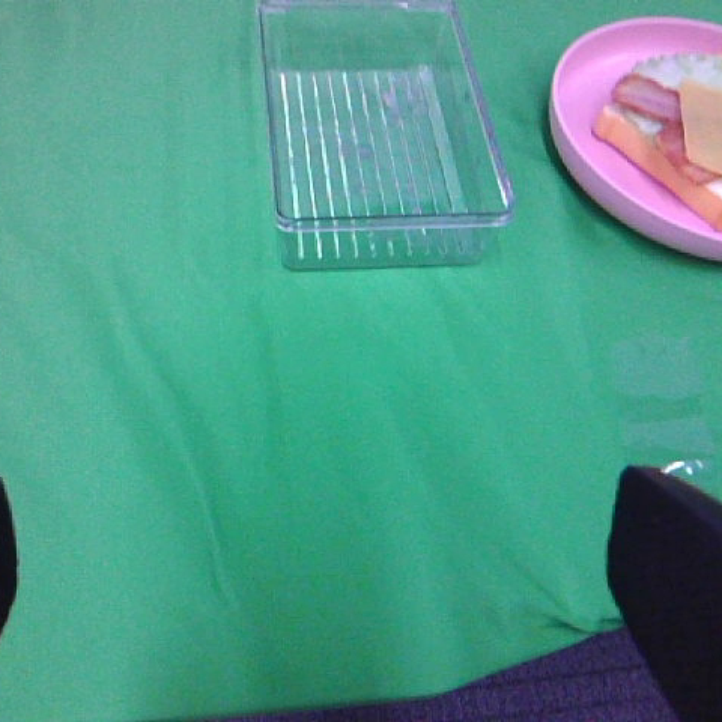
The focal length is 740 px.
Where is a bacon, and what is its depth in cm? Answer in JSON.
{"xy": [637, 91], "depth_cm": 49.8}
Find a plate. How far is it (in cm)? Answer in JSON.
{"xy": [606, 51], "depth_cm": 53.7}
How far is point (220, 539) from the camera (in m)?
0.351
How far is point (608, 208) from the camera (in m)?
0.462
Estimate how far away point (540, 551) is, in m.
0.359
